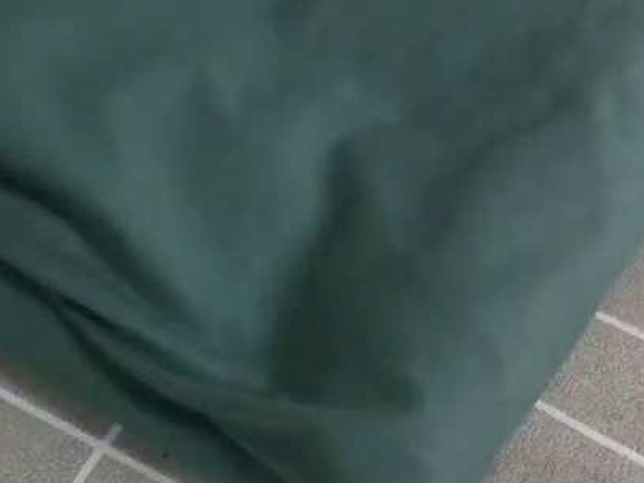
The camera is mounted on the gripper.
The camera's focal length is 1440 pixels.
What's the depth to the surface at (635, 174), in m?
0.436 m.

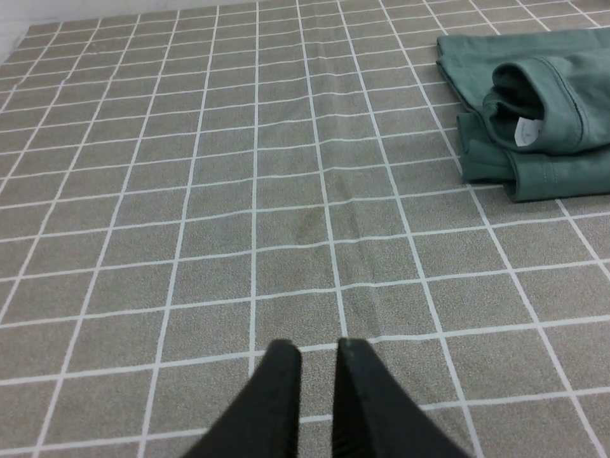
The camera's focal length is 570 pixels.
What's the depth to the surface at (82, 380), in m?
0.286 m.

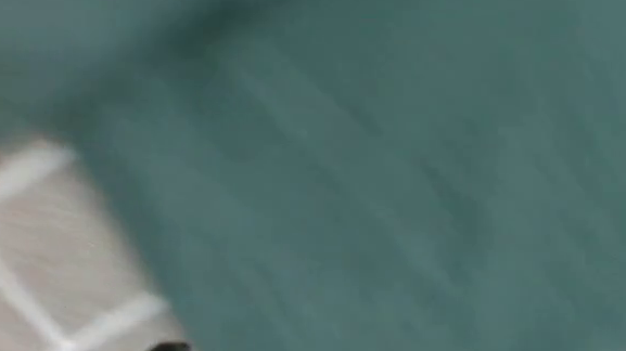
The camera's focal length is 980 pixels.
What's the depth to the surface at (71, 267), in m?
0.212 m.

